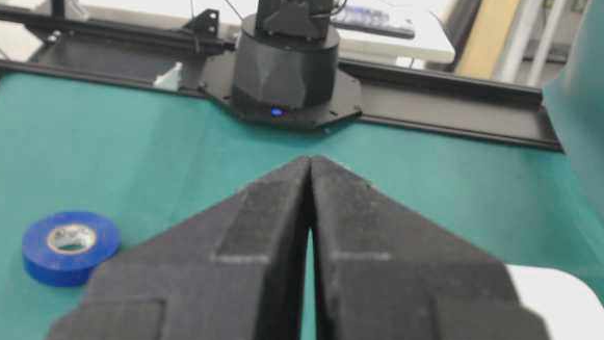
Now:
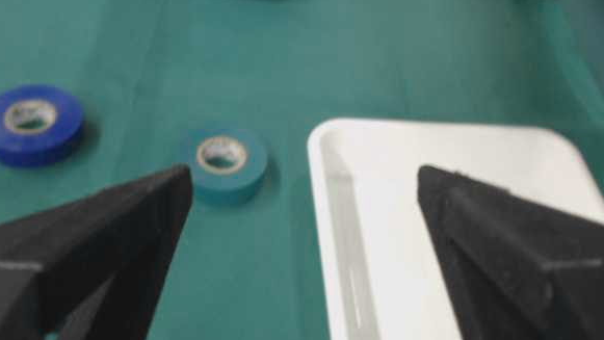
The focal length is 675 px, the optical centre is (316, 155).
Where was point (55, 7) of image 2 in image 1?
[99, 145]
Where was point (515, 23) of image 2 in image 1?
[526, 176]
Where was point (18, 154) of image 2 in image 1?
[56, 272]
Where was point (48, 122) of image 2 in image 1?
[87, 244]
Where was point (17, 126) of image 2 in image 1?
[58, 247]
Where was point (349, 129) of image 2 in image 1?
hidden
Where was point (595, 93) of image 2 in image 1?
out of view
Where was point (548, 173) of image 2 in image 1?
[566, 313]
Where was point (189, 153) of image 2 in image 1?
hidden
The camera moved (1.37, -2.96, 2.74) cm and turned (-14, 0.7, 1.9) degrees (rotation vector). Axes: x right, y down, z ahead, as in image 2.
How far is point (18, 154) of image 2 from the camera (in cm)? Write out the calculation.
In image 1: (56, 272)
Lens distortion: small
Without the rotation = (56, 272) rotated by (14, -0.7, -1.9) degrees = (51, 115)
Disparity in y = 115 - 154 = -39 px
Pixels from centre = 115 - 155 = -40 px
Depth = (focal length * move down - pixels from centre * move ahead) / disparity = (675 * (-2.96) - (-40) * 2.74) / (-39) = (-1998 - (-109.6)) / (-39) = -1888.4 / (-39) = 48.4 cm
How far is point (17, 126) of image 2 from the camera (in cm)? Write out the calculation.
In image 1: (58, 247)
Lens distortion: small
Without the rotation = (58, 247) rotated by (14, -0.7, -1.9) degrees = (50, 90)
Disparity in y = 90 - 126 = -36 px
Pixels from centre = 90 - 155 = -65 px
Depth = (focal length * move down - pixels from centre * move ahead) / disparity = (675 * (-2.96) - (-65) * 2.74) / (-36) = (-1998 - (-178.1)) / (-36) = -1819.9 / (-36) = 50.6 cm
